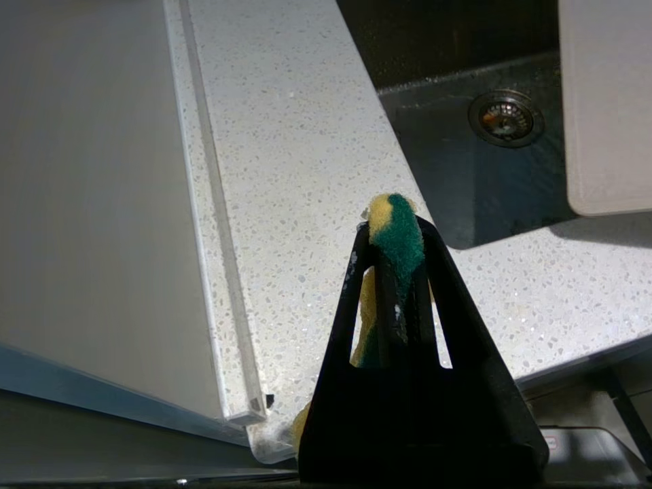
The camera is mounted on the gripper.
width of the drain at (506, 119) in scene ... 11.9 cm
